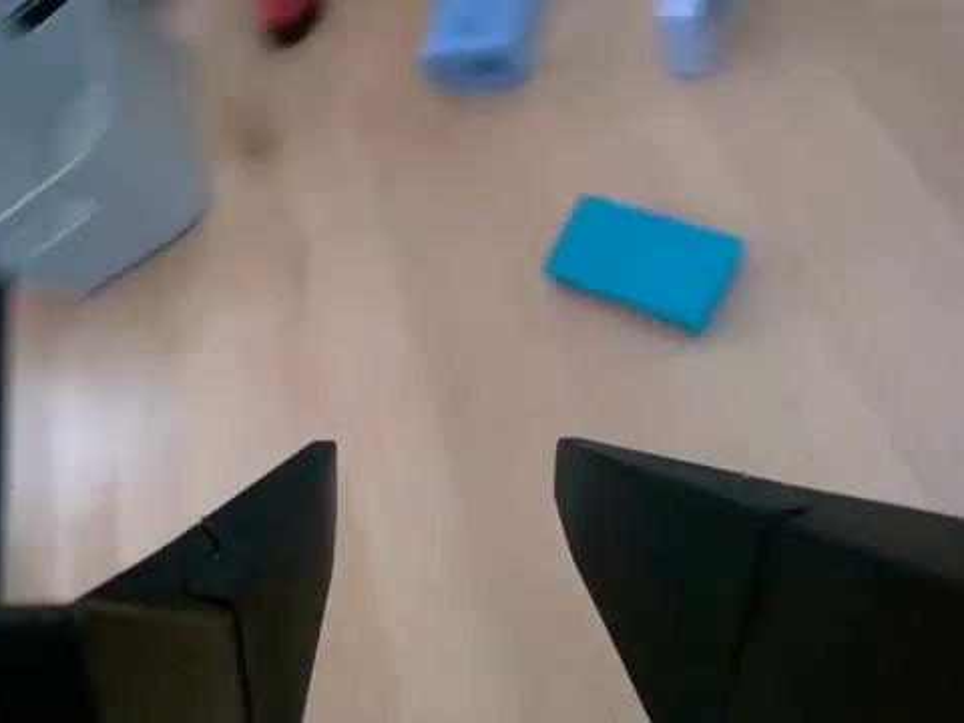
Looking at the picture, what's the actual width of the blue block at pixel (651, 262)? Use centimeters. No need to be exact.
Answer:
3 centimeters or so.
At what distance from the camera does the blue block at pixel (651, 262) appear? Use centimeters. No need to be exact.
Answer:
Around 23 centimeters.
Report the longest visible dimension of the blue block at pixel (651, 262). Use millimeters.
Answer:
Looks like 61 millimeters.
